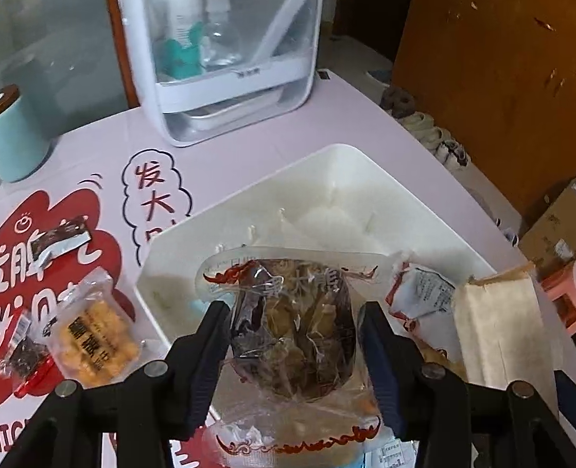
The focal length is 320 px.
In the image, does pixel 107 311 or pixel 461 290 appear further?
pixel 107 311

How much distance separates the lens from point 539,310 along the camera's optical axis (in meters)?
0.134

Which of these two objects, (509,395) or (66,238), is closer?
(509,395)

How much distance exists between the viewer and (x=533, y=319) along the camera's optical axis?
131 millimetres

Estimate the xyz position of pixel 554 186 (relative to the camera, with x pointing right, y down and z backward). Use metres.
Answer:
(1.355, -0.238, -1.174)

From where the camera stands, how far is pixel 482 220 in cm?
38.7

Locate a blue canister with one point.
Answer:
(12, 138)

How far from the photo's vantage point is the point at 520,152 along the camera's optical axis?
130.2cm

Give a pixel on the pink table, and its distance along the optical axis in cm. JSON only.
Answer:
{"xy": [368, 126], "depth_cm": 48.8}

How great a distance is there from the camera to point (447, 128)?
1694 millimetres

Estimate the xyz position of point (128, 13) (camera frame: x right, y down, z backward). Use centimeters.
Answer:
(-18.7, -25.7, -26.8)

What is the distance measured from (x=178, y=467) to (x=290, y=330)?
220 millimetres

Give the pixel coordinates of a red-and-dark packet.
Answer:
(25, 360)

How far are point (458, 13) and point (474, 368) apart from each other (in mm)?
1893

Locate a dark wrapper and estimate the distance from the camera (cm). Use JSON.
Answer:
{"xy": [64, 241], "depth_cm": 30.8}

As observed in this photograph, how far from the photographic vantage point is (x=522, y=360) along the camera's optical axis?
12.1cm

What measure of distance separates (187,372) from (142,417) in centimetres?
2.0

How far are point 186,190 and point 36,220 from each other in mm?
226

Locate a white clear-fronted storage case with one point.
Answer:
(231, 35)

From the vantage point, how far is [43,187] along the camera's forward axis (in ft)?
1.215

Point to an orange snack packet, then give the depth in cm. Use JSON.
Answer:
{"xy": [94, 339], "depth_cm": 22.7}

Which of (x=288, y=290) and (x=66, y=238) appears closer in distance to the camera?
(x=288, y=290)

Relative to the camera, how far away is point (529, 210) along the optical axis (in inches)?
53.72
